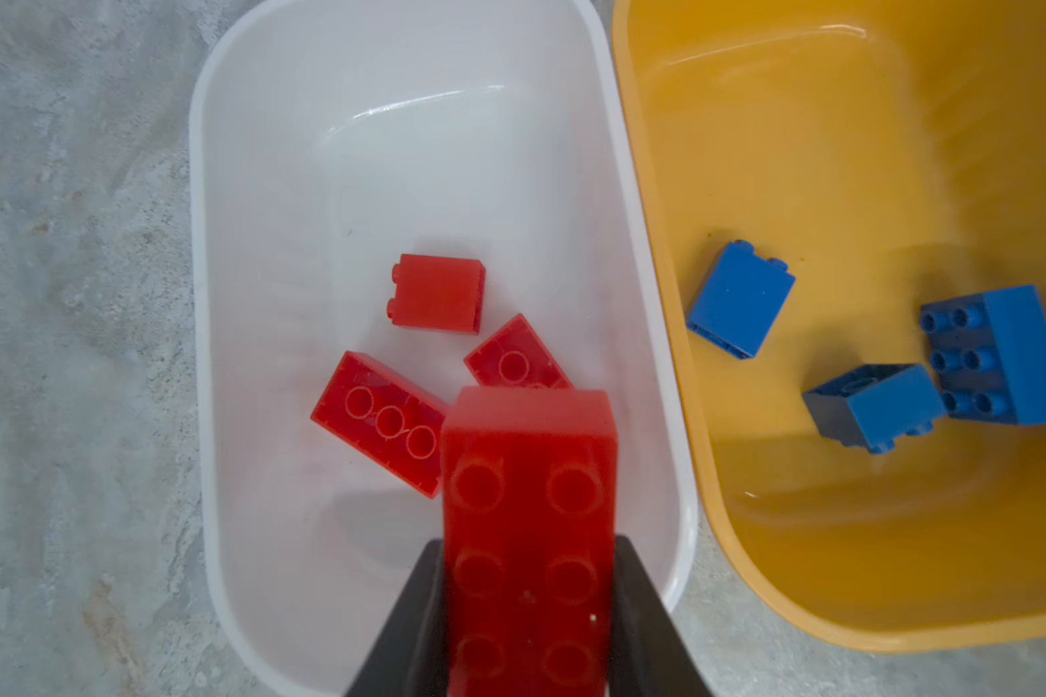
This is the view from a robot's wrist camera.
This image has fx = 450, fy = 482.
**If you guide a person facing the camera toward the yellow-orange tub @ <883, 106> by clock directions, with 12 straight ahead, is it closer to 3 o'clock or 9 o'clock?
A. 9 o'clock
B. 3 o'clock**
A. 9 o'clock

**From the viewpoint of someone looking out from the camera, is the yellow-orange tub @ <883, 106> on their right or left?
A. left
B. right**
B. right

